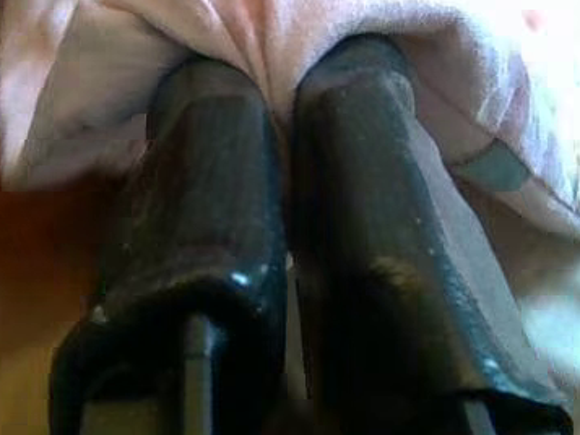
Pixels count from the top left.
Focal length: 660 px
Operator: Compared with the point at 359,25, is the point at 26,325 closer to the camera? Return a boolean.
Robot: false
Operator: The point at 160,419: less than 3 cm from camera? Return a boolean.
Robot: false
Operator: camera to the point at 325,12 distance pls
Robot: ~8.1 cm
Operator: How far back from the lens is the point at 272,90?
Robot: ~7.8 cm
